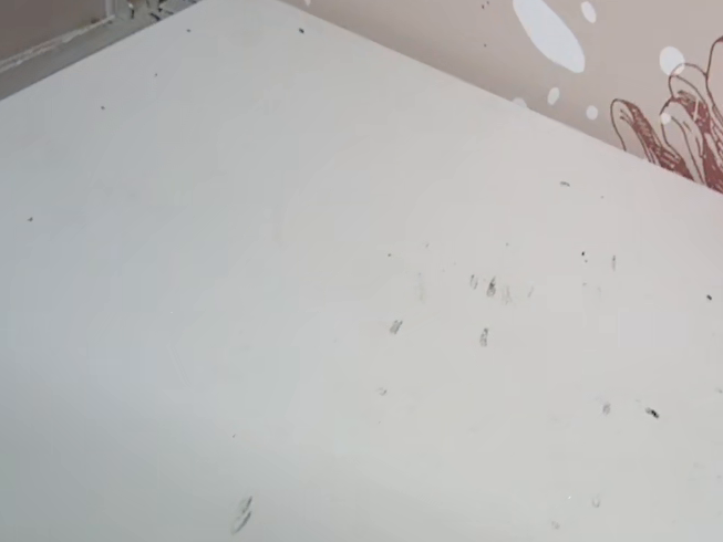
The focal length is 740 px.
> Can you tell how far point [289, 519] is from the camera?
25.3cm.
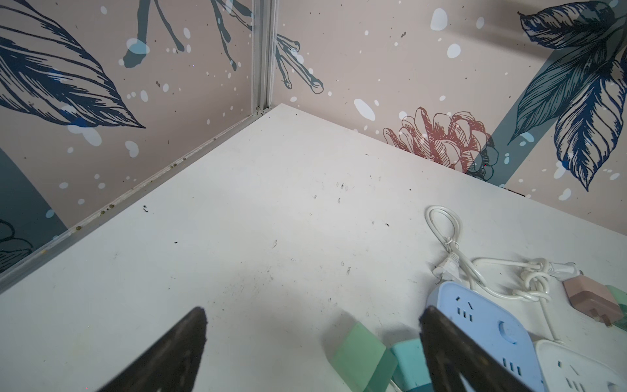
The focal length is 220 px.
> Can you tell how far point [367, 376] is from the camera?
18.1cm.
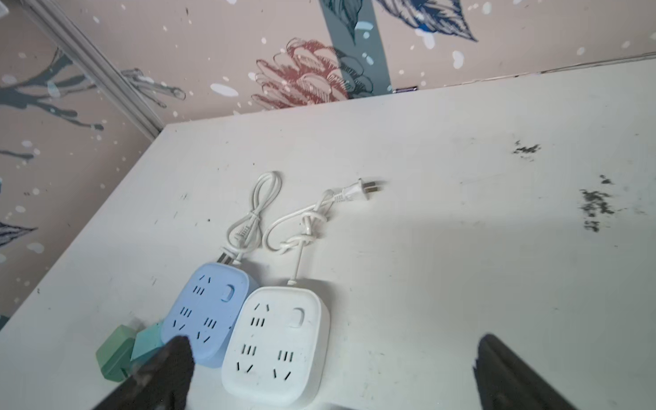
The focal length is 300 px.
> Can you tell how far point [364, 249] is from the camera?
36.0cm.
